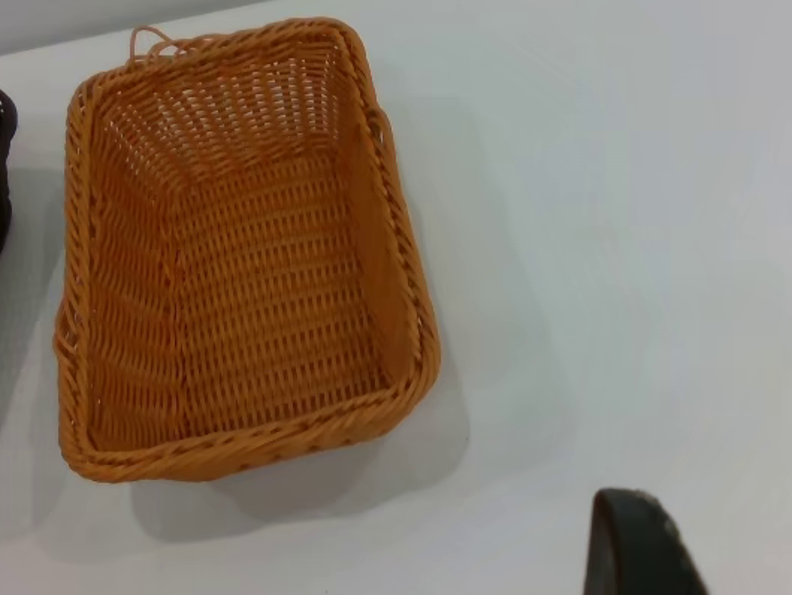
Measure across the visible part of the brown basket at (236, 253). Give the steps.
True span ≈ 19.7 cm
Edge pixels: (65, 260), (415, 240)
Apparent span = √((415 − 65)² + (260 − 240)²) = 351 px
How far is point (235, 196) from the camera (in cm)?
62.7
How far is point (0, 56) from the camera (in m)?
0.76
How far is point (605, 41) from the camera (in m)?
0.66
